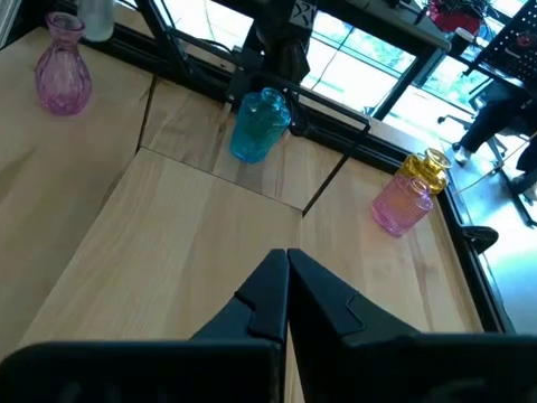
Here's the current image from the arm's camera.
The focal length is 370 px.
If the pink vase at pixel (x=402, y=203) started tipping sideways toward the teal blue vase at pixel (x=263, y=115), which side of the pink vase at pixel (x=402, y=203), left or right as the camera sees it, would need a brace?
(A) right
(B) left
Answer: (B) left
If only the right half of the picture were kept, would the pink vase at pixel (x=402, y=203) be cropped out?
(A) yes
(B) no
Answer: (B) no
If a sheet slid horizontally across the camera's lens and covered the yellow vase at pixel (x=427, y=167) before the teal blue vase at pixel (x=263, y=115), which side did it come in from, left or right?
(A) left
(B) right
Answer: (B) right
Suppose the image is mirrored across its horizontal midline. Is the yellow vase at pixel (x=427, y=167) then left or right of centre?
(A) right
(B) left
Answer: (A) right
